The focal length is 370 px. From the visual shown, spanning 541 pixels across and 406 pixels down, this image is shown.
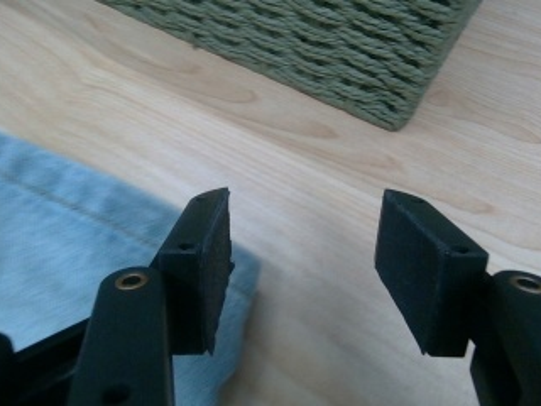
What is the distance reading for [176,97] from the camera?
8.14 inches

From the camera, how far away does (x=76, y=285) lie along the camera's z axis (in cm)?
11.8

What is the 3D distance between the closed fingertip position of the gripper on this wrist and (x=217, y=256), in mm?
36

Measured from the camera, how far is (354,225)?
16.8 cm

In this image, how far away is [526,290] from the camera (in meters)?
0.07

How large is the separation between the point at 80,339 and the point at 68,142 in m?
0.15

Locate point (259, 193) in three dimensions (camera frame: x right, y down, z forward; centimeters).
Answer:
(-0.5, -0.4, 17.6)

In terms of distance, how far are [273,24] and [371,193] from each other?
9.9 centimetres

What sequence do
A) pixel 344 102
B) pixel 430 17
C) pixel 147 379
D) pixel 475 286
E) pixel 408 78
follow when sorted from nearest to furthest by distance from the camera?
pixel 147 379 < pixel 475 286 < pixel 430 17 < pixel 408 78 < pixel 344 102

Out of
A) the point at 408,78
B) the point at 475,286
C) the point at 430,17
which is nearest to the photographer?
the point at 475,286

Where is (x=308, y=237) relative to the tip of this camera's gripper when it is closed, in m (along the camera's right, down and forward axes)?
(0.009, 0.009, 0.053)

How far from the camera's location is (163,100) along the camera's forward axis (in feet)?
0.67

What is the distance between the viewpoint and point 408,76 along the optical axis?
167mm

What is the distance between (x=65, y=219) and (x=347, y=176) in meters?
0.12

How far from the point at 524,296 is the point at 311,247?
0.336ft

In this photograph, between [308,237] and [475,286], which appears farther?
[308,237]

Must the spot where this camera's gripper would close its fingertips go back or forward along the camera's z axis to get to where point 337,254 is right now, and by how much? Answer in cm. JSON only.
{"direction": "forward", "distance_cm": 4.9}

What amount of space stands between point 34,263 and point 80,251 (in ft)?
0.05

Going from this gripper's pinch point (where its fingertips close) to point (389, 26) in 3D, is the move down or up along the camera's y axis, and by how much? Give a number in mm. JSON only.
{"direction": "up", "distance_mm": 82}

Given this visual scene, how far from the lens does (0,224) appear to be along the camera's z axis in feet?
0.41

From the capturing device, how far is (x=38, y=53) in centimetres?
22.3

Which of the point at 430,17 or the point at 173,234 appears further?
the point at 430,17

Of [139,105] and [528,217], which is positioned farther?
[139,105]

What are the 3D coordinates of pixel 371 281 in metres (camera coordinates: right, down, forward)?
(0.042, 0.033, 0.155)

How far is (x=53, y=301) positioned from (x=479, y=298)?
116 mm

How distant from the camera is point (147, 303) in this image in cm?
6.1

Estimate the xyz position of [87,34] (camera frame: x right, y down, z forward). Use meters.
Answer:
(-0.118, -0.108, 0.234)
